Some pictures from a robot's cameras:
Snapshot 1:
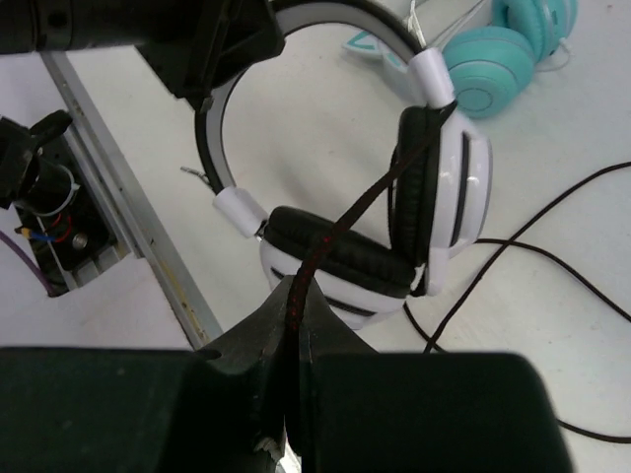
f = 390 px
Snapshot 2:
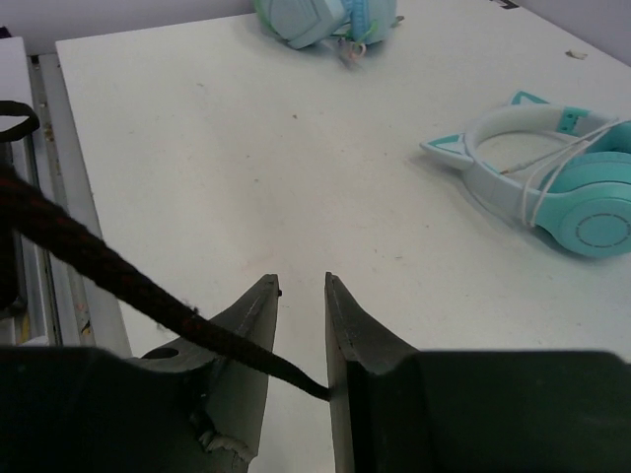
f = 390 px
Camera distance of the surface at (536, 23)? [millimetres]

605 mm

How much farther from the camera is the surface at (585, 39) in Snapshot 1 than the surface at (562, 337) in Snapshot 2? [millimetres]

126 mm

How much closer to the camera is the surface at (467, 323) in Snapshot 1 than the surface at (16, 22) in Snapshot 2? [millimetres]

111 mm

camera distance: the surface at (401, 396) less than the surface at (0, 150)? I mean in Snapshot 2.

yep

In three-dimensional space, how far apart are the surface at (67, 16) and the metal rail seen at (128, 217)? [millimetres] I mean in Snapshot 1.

359 mm

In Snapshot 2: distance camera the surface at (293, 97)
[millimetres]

433 mm

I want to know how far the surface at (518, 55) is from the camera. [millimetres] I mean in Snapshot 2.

533 mm

